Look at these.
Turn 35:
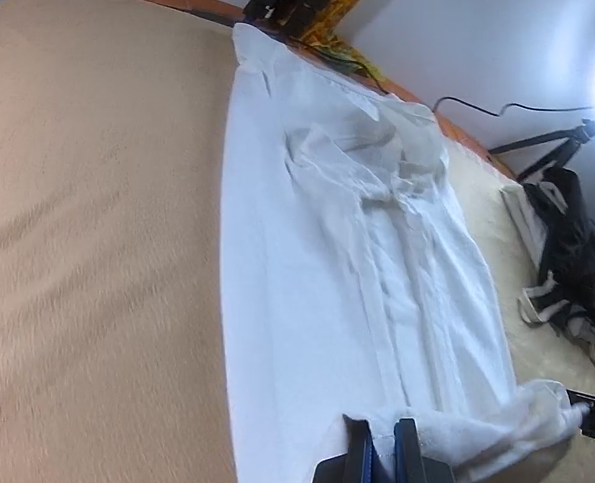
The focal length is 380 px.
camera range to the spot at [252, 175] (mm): 237
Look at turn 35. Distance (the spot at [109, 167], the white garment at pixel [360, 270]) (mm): 167
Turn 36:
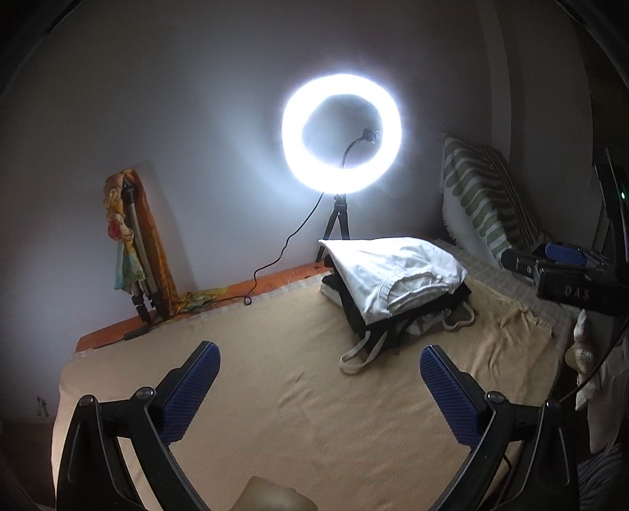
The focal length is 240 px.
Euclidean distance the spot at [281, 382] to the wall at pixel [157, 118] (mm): 536
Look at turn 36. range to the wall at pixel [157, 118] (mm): 328
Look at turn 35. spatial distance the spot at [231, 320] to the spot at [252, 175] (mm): 100
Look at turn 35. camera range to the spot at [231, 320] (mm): 175
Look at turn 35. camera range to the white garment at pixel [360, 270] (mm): 238
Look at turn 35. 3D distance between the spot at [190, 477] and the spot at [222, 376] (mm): 49
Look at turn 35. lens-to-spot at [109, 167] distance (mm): 196
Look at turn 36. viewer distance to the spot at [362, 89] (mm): 372
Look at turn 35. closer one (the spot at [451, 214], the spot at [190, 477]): spot at [190, 477]
